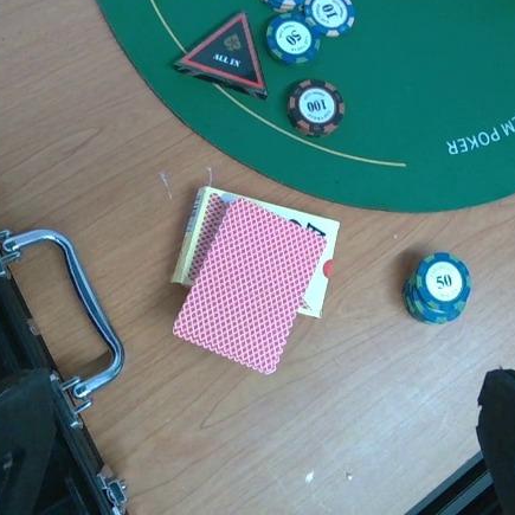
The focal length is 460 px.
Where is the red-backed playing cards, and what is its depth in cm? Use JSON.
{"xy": [251, 284], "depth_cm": 27.8}
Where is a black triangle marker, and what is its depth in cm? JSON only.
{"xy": [224, 57], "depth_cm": 32.4}
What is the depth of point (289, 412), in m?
0.301
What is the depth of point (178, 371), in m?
0.295
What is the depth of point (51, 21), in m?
0.322
